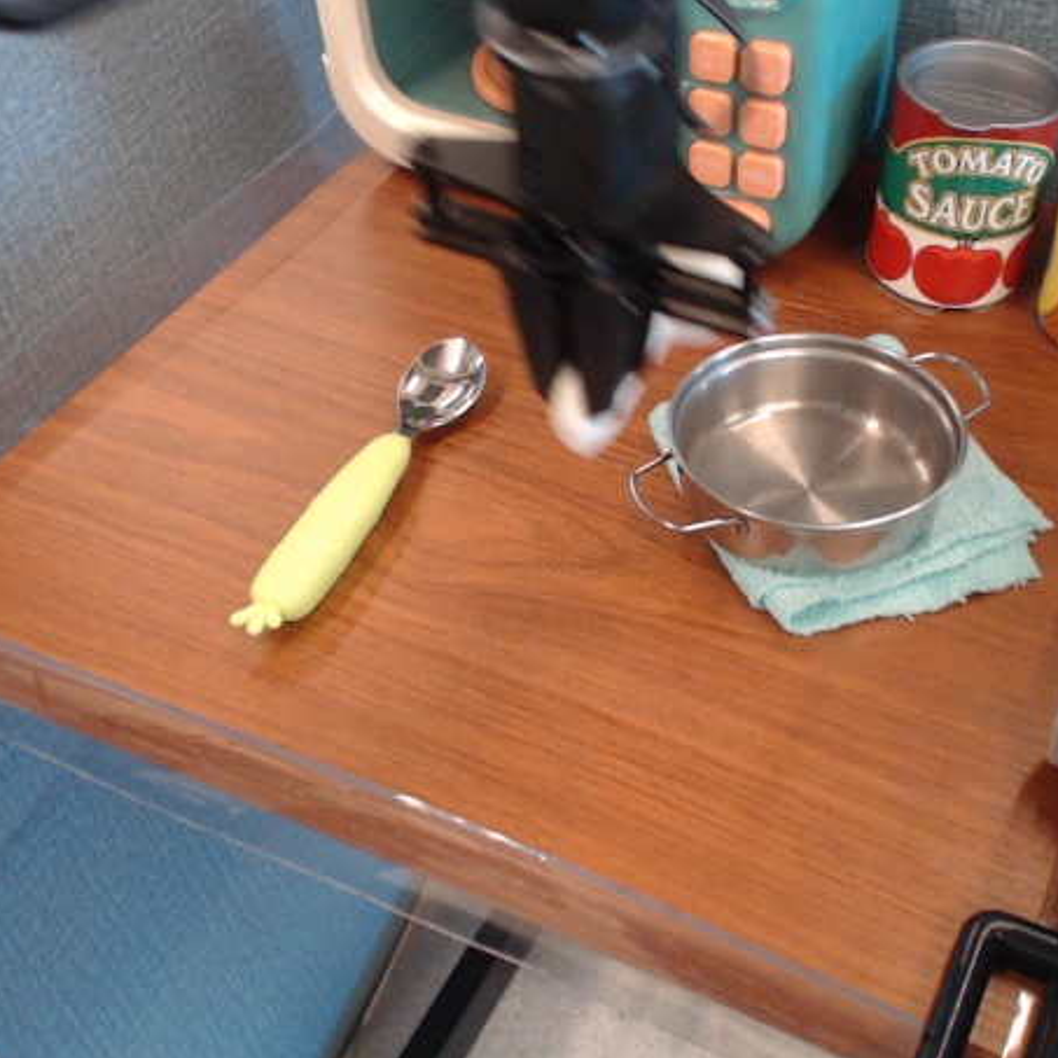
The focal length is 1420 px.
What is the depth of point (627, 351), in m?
0.38
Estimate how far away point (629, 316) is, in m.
0.37
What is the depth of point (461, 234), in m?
0.39
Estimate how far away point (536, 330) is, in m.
0.39
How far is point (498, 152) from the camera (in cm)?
37.4
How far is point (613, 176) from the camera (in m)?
0.34
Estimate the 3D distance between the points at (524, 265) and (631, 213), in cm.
3.4
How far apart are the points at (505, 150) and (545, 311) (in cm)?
4.3
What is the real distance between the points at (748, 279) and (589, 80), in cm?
6.4
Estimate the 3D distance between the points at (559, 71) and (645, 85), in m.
0.03
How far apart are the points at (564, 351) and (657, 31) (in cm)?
9.3
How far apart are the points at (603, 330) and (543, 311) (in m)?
0.02
